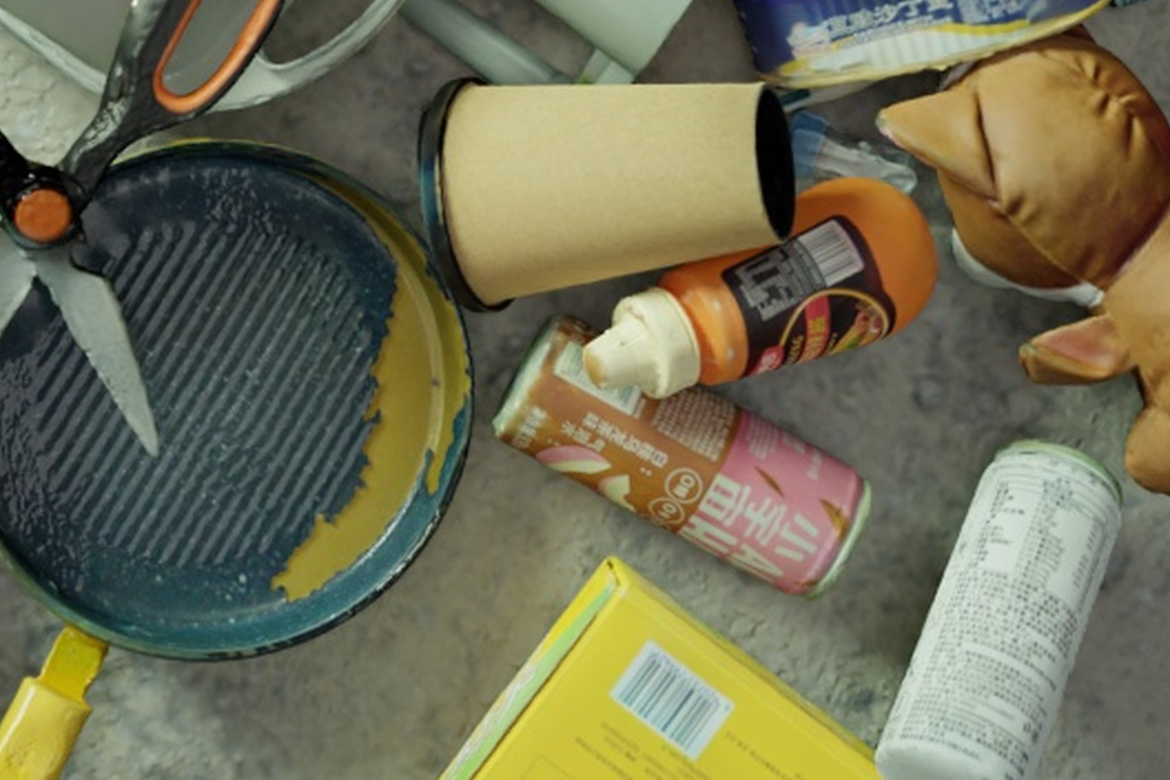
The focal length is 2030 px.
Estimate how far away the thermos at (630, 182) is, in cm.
77.6
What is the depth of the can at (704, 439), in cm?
81.3
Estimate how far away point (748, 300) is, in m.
0.761
